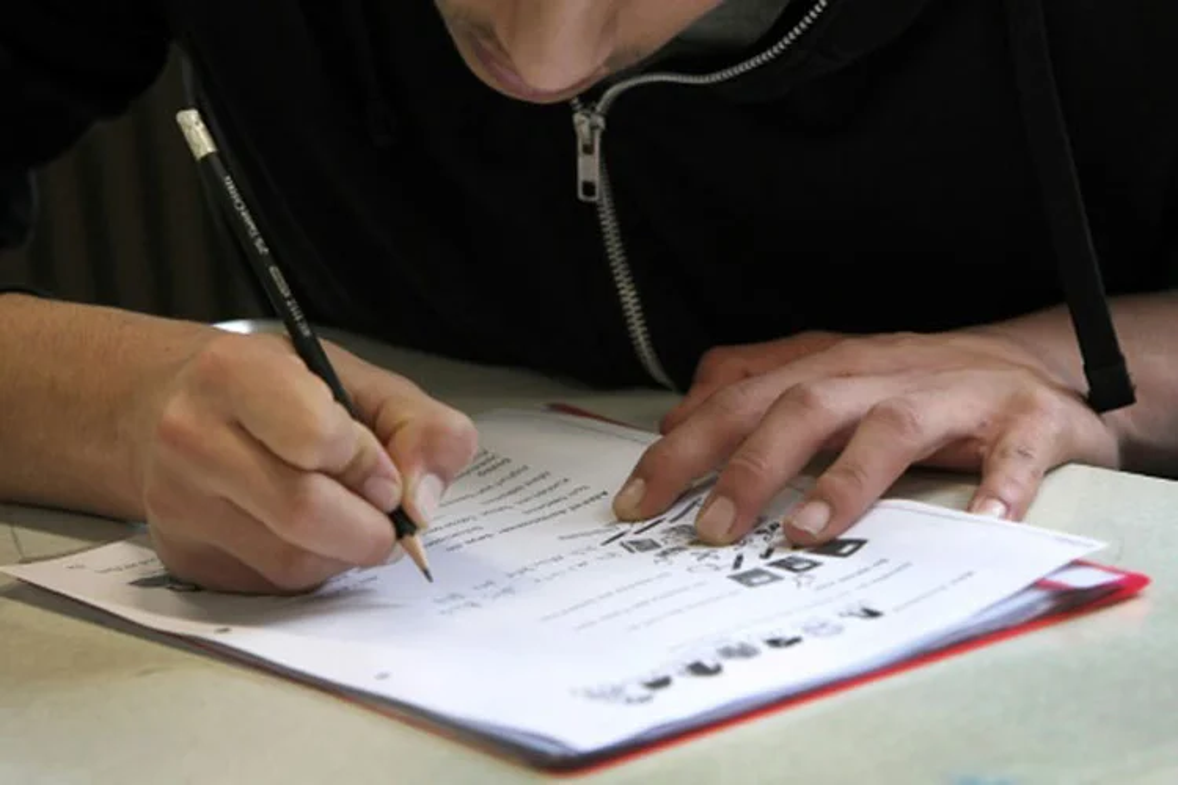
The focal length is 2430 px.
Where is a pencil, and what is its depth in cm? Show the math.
Pixel: (280, 292)
Endpoints: (181, 113), (431, 580)
Apparent size = √((431 - 181)² + (580 - 113)²) = 530 px
Actual size ≈ 17.0 cm
Distance from the camera = focal length × actual size / apparent size = 2430 × 17.0 / 530 = 77.9 cm
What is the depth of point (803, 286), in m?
1.01
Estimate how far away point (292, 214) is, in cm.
113.2
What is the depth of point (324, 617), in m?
0.72
